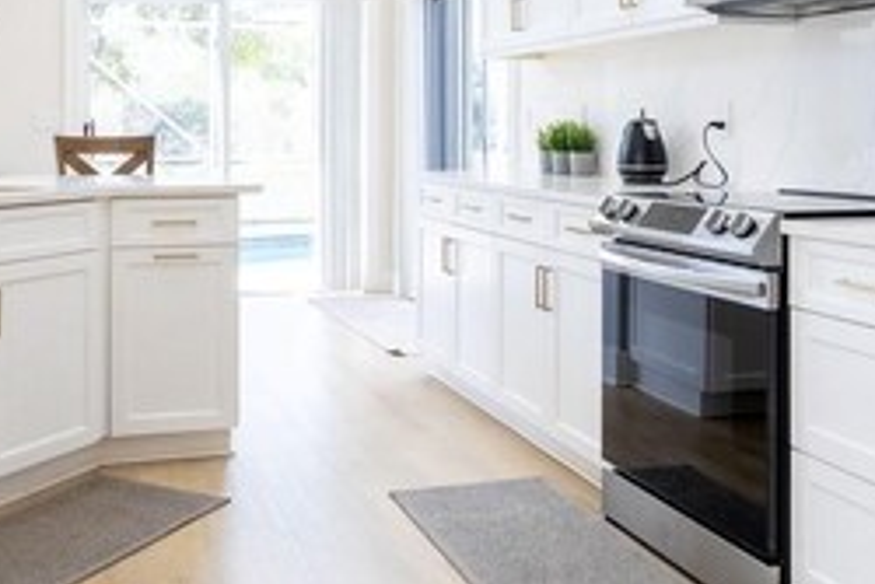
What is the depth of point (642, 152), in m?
3.877
